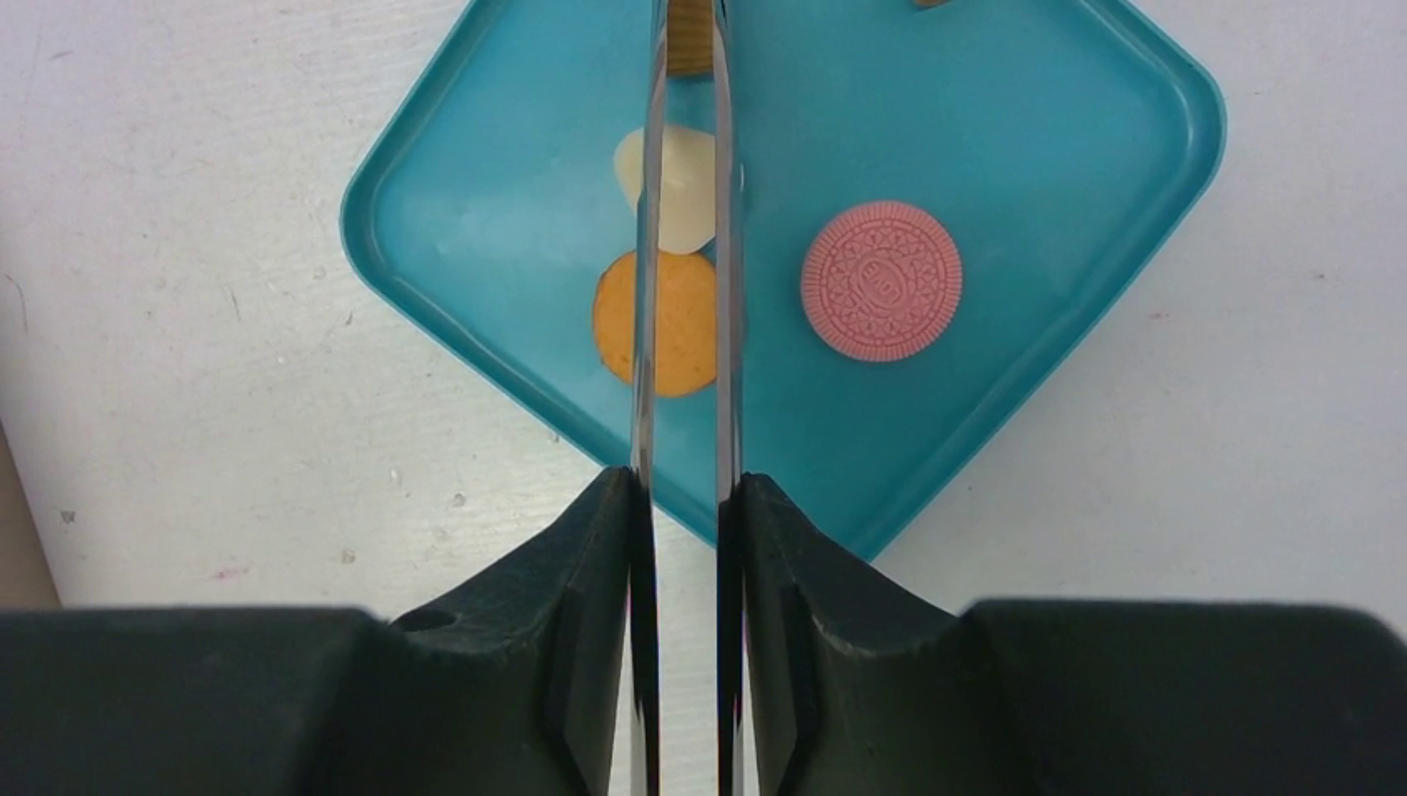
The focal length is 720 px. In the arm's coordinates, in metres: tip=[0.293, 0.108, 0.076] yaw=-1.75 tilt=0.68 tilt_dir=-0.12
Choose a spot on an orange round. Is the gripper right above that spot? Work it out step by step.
Orange round: pixel (686, 332)
Going straight down, the gripper lands at: (698, 414)
Gap right in the picture ≈ -0.004 m
Gap up in the picture ≈ 0.026 m
Picture right, in the arm's axes = (cos(yaw), sin(yaw)) = (cos(-1.75), sin(-1.75)) = (-0.178, -0.984)
Picture up, in the arm's axes = (-sin(yaw), cos(yaw)) = (0.984, -0.178)
Move = gap right × picture right + gap up × picture up = -0.004 × (-0.178, -0.984) + 0.026 × (0.984, -0.178) = (0.026, -0.001) m
Goal = tip + move = (0.293, 0.108) + (0.026, -0.001) = (0.319, 0.107) m
Distance to move = √(0.026² + (-0.001)²) = 0.026 m
Lined up (within 0.02 m)? 0.026 ≥ 0.02, so no
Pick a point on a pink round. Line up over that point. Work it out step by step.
Pink round: pixel (881, 274)
Going straight down, the gripper lands at: (698, 414)
Gap right in the picture ≈ 0.051 m
Gap up in the picture ≈ 0.042 m
Picture right, in the arm's axes = (cos(yaw), sin(yaw)) = (cos(-1.75), sin(-1.75)) = (-0.178, -0.984)
Picture up, in the arm's axes = (-sin(yaw), cos(yaw)) = (0.984, -0.178)
Move = gap right × picture right + gap up × picture up = 0.051 × (-0.178, -0.984) + 0.042 × (0.984, -0.178) = (0.032, -0.058) m
Goal = tip + move = (0.293, 0.108) + (0.032, -0.058) = (0.325, 0.050) m
Distance to move = √(0.032² + (-0.058)²) = 0.066 m
Already lined up (within 0.02 m)? 0.066 ≥ 0.02, so no
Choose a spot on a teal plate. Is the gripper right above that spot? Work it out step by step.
Teal plate: pixel (1017, 115)
Going straight down, the gripper lands at: (698, 414)
Gap right in the picture ≈ 0.088 m
Gap up in the picture ≈ 0.085 m
Picture right, in the arm's axes = (cos(yaw), sin(yaw)) = (cos(-1.75), sin(-1.75)) = (-0.178, -0.984)
Picture up, in the arm's axes = (-sin(yaw), cos(yaw)) = (0.984, -0.178)
Move = gap right × picture right + gap up × picture up = 0.088 × (-0.178, -0.984) + 0.085 × (0.984, -0.178) = (0.068, -0.102) m
Goal = tip + move = (0.293, 0.108) + (0.068, -0.102) = (0.361, 0.006) m
Distance to move = √(0.068² + (-0.102)²) = 0.123 m
Lined up (within 0.02 m)? 0.123 ≥ 0.02, so no
